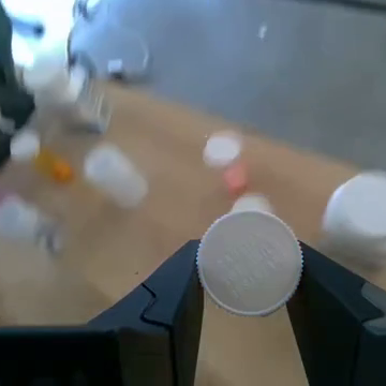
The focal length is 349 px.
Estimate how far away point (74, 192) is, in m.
0.353
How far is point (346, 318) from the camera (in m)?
0.064
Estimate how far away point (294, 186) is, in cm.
29.8
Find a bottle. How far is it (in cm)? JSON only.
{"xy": [249, 263], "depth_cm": 8.6}
